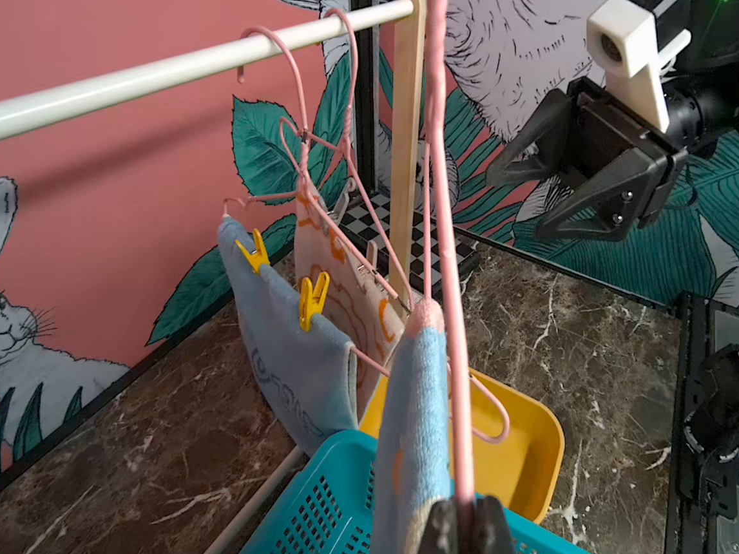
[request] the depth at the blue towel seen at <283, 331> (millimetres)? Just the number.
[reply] 476
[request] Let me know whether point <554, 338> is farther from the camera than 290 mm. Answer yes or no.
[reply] yes
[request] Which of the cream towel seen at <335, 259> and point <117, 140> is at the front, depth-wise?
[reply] cream towel seen at <335, 259>
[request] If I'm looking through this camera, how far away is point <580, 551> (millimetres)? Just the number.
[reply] 378
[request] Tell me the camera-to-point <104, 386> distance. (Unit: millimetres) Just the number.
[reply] 690
